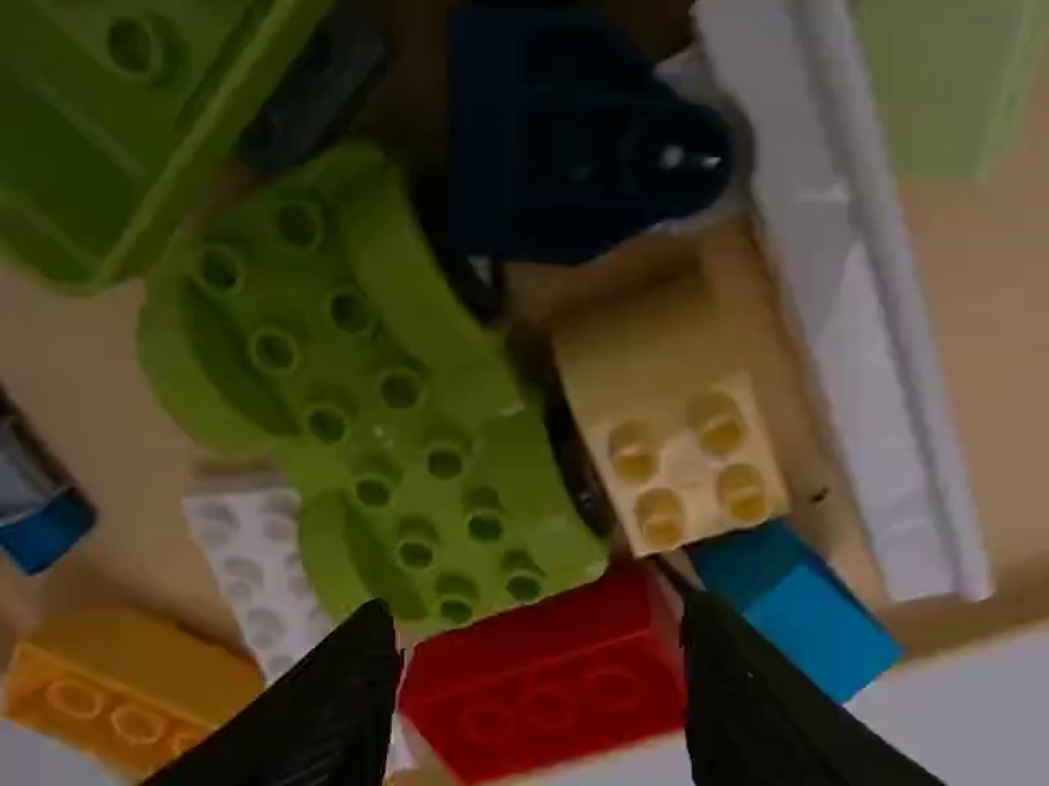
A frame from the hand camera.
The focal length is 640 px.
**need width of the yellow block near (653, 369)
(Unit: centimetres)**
3.2

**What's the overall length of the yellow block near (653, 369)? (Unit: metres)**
0.049

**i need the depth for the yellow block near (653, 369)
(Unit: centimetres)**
11.7

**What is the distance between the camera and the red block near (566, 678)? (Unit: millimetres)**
142

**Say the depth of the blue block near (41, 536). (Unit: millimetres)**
148

